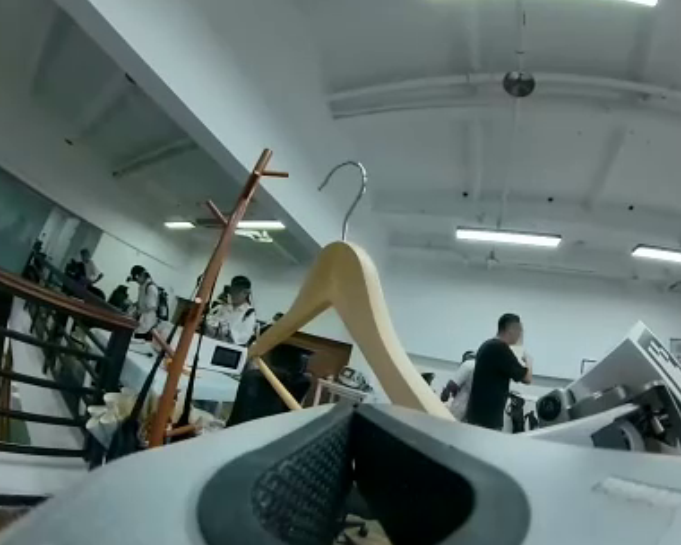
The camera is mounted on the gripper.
- the spot at (176, 174) / the spot at (545, 278) distance (metres): 6.48
- front-most of the spot at (459, 110), the spot at (456, 309): spot at (459, 110)
- estimated depth of the spot at (176, 174) (metres): 4.41
